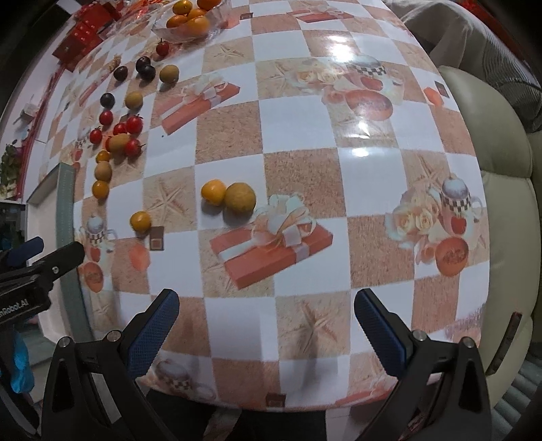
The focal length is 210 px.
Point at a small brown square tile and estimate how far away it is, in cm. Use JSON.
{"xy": [311, 173], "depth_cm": 17.4}
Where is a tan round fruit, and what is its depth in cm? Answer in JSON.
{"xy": [240, 198], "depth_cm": 15.9}
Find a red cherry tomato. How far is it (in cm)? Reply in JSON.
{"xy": [134, 124], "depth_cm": 18.7}
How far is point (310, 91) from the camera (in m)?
0.175
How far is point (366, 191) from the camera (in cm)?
16.7
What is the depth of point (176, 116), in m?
0.194
